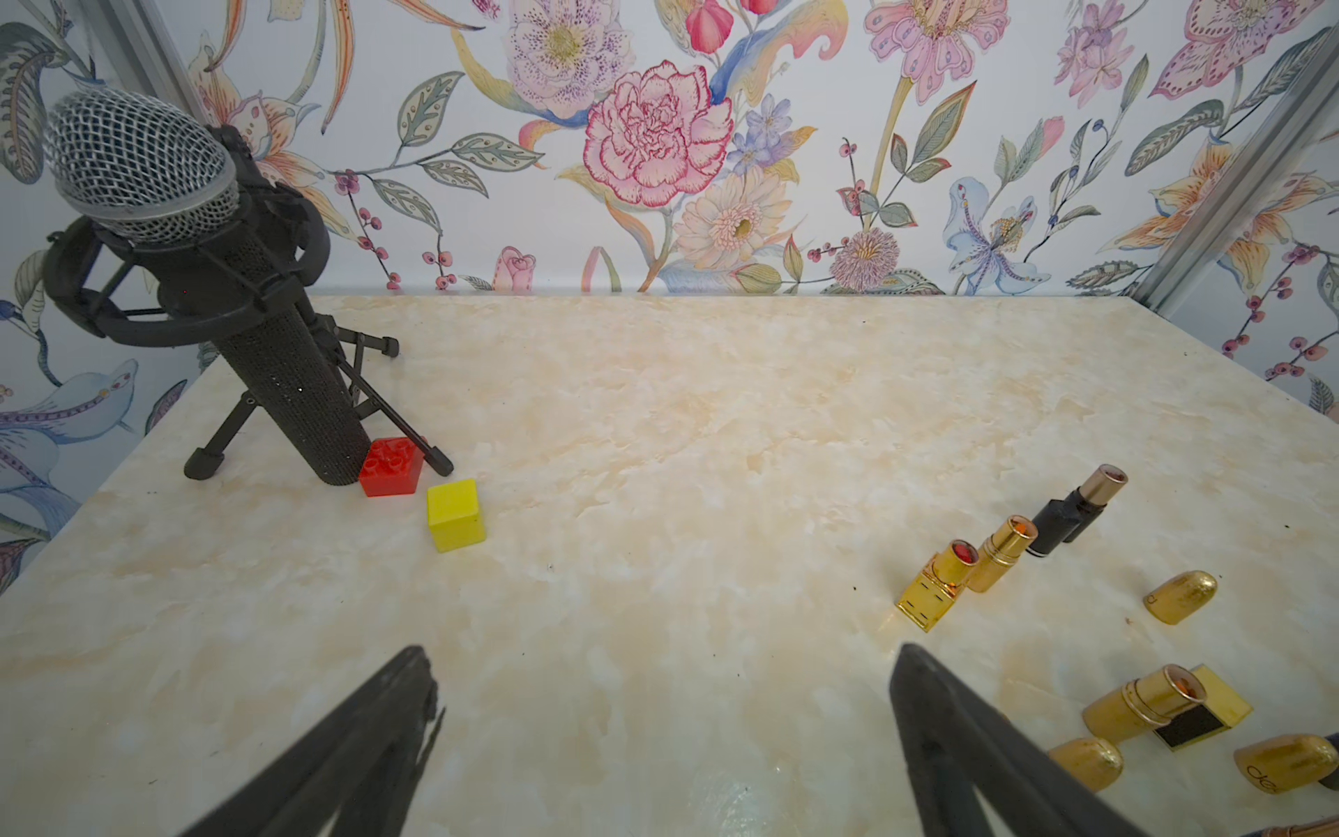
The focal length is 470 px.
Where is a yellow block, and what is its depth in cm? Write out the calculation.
Position in the image: (453, 501)
Endpoints: (447, 484), (460, 546)
Apparent size = sqrt((460 - 447)^2 + (546 - 484)^2) = 63 px
Physical size: about 3.9 cm
Distance = focal length * physical size / apparent size = 470 * 3.9 / 63 = 29.1 cm
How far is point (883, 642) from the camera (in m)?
0.29
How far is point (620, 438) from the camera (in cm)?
39.5
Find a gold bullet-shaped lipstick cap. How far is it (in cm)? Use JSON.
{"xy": [1188, 591], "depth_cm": 30.0}
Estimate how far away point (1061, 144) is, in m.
0.57
